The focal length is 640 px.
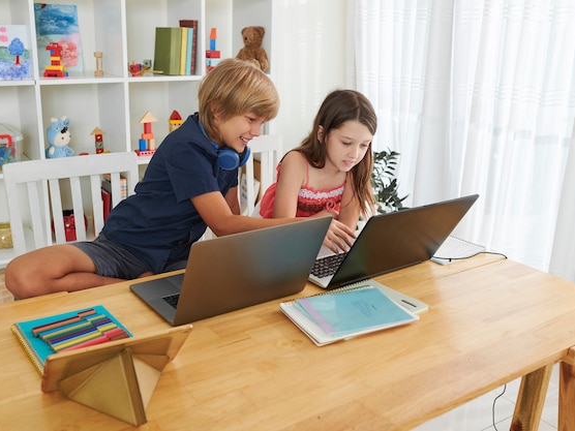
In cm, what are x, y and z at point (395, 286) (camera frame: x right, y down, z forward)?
(26, 17, 152)

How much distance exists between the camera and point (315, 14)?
3346 mm

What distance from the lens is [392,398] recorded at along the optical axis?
3.45ft

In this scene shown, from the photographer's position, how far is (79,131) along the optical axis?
2.97 m

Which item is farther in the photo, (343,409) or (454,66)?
(454,66)

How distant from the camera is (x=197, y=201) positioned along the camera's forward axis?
5.68ft

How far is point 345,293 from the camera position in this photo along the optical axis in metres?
1.40

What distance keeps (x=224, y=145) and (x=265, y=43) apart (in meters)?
1.36

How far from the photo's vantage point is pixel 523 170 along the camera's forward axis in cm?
255

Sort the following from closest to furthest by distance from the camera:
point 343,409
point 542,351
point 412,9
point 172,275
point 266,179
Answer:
point 343,409, point 542,351, point 172,275, point 266,179, point 412,9

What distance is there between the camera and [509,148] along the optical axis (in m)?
2.56

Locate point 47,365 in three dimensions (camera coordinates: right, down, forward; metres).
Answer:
(-0.36, 0.22, 0.94)

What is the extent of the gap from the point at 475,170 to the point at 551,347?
1.54 metres

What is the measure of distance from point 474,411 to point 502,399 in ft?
0.44

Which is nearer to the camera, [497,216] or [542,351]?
[542,351]

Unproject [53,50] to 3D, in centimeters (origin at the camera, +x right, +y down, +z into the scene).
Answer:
(-98, -69, 265)

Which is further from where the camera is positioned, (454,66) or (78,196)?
(454,66)

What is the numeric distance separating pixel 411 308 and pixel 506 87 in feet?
4.93

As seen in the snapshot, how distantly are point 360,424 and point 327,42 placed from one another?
2.73 m

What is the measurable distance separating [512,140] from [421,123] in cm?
49

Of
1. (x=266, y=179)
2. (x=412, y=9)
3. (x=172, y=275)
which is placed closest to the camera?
(x=172, y=275)

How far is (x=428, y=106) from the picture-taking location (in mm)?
2881

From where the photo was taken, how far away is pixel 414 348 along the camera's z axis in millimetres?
1222
